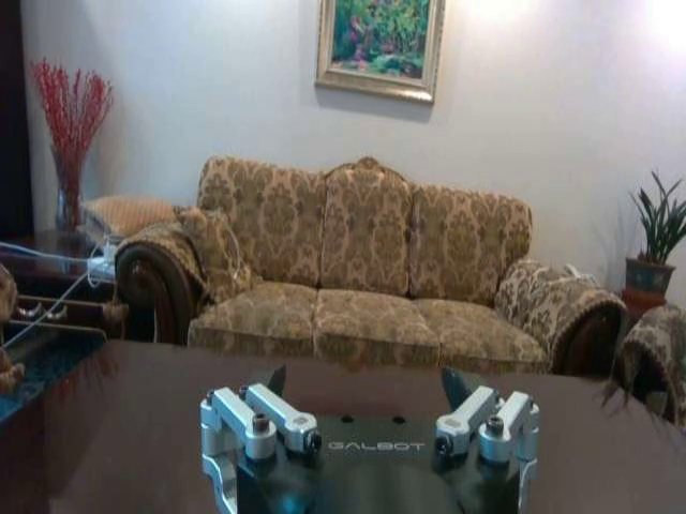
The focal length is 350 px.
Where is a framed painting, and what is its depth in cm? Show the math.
Position in the image: (379, 45)
Opposite edges: (320, 39), (439, 51)
Span in the image = sqrt((439 - 320)^2 + (51 - 39)^2) = 120 px
Physical span: about 76.5 cm
Distance from the camera = focal length * physical span / span in the image = 350 * 76.5 / 120 = 223.1 cm
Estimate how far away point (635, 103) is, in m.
2.34
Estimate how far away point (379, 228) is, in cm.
206.6
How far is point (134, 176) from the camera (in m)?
2.24
